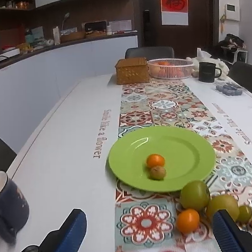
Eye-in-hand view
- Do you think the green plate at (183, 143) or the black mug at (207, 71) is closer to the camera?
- The green plate
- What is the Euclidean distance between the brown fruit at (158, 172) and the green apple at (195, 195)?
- Around 9.2 cm
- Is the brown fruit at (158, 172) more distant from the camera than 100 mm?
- Yes
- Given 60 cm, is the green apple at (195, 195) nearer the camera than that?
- Yes
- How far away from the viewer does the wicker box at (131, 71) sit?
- Around 93.2 cm
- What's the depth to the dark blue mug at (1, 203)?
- Around 24.6 cm
